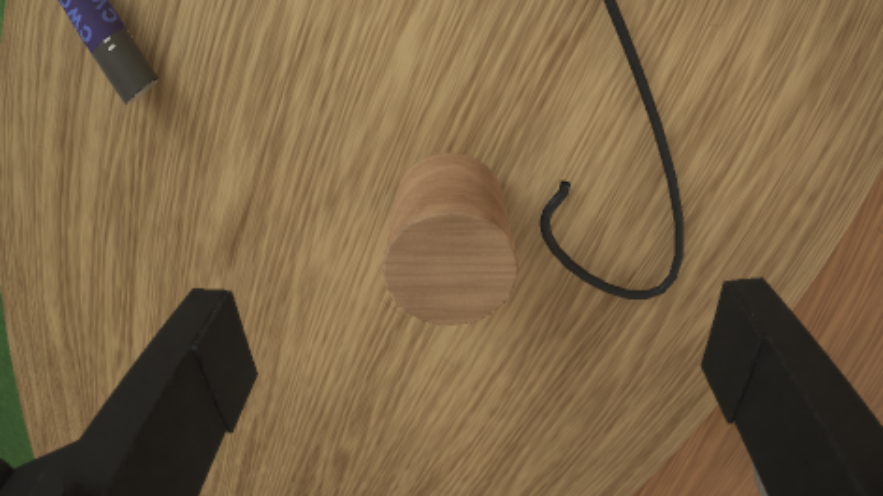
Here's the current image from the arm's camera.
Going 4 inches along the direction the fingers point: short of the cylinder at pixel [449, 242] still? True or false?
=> False
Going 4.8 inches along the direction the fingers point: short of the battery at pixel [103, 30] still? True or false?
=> False
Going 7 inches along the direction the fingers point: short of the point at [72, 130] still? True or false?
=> False
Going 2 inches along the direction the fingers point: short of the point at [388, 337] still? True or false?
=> True
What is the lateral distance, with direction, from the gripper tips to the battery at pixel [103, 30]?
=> Left: 4.5 inches
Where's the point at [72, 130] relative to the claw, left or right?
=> Left
